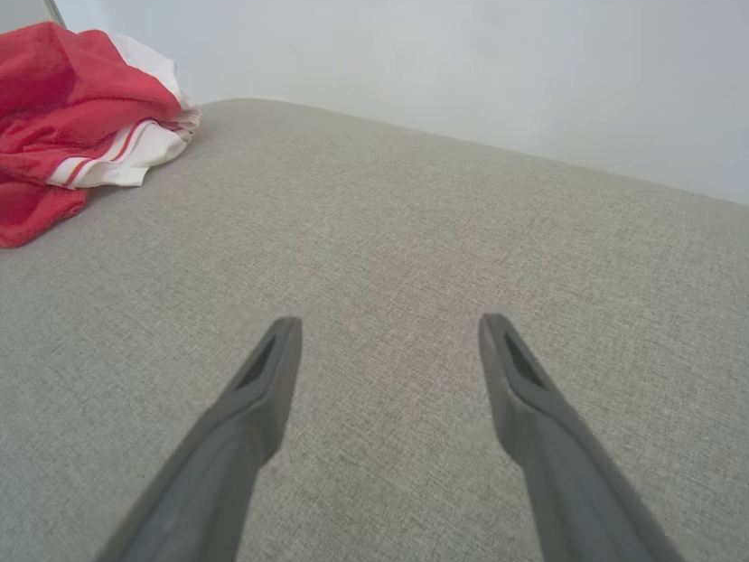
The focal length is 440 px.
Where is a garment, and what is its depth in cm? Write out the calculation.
Position in the image: (24, 111)
Opposite edges: (18, 28), (71, 216)
Apparent span = √((71 − 18)² + (216 − 28)²) = 195 px
Actual span ≈ 15.5 cm
Distance from the camera = focal length × actual span / apparent span = 440 × 15.5 / 195 = 35.0 cm
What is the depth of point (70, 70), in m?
0.352
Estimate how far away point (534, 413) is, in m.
0.082
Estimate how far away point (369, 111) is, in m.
0.641
